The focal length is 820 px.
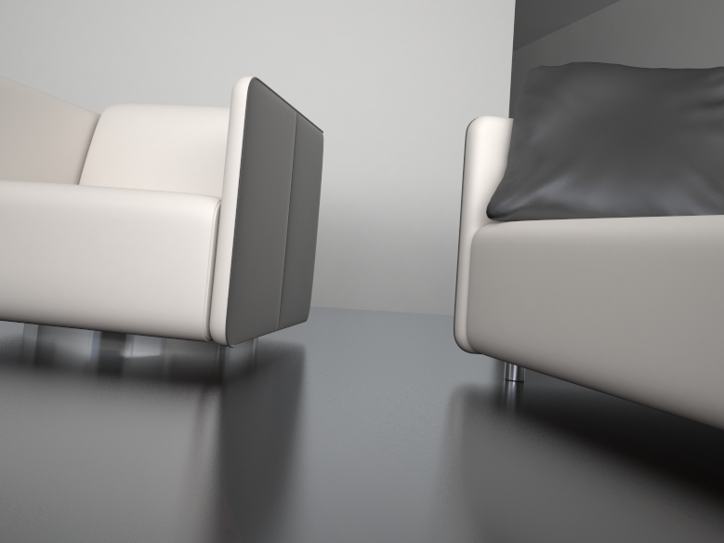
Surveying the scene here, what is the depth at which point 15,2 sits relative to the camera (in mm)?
3620

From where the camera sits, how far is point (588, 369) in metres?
1.57

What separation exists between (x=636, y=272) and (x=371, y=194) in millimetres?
2753

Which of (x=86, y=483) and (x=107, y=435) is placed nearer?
(x=86, y=483)

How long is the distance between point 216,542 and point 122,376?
0.91 meters

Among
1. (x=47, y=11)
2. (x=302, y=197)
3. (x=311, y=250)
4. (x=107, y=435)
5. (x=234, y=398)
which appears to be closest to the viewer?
(x=107, y=435)

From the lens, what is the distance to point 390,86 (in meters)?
4.14

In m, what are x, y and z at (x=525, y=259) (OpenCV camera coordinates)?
(0.35, -0.03, 1.80)

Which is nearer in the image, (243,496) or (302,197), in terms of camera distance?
(243,496)

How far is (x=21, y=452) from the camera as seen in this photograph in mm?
1035

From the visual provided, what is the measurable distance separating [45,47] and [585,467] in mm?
3302

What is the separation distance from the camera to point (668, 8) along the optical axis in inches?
209

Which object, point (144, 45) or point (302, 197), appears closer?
point (302, 197)

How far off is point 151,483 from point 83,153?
1.74 metres

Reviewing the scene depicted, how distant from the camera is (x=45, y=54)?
12.0 ft

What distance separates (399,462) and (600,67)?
1.31 meters

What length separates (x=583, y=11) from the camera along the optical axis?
617 cm

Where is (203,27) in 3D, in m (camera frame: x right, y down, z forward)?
(-0.78, -1.19, 3.86)

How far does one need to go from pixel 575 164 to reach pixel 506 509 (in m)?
1.14

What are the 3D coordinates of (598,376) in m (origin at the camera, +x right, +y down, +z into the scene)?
(0.43, 0.19, 1.54)

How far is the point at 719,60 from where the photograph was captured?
4829 millimetres

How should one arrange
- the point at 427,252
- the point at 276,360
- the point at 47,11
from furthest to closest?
the point at 427,252 > the point at 47,11 > the point at 276,360

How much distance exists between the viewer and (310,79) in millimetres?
4024
